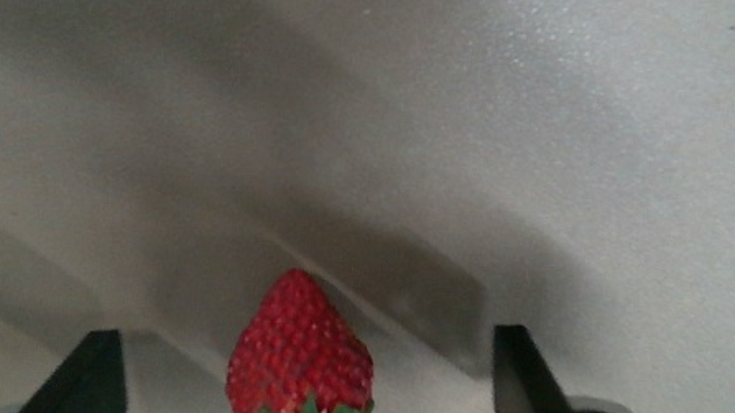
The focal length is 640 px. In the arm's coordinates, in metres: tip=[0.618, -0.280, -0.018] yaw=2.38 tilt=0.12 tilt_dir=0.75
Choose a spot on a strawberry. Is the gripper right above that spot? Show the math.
Strawberry: at (300, 366)
Where the gripper would land: (310, 362)
Gap right in the picture: about 0.000 m
Gap up in the picture: about 0.020 m
Picture right, in the arm's axes = (cos(yaw), sin(yaw)) = (cos(2.38), sin(2.38)) = (-0.724, 0.690)
Picture up, in the arm's axes = (-sin(yaw), cos(yaw)) = (-0.690, -0.724)
Move = gap right * picture right + gap up * picture up = 0.000 * (-0.724, 0.690) + 0.020 * (-0.690, -0.724) = (-0.014, -0.014) m
Goal = tip + move = (0.618, -0.280) + (-0.014, -0.014) = (0.604, -0.294) m
Length of the move = sqrt((-0.014)^2 + (-0.014)^2) = 0.01980 m
Lined up (within 0.02 m)? 0.01980 < 0.02, so yes
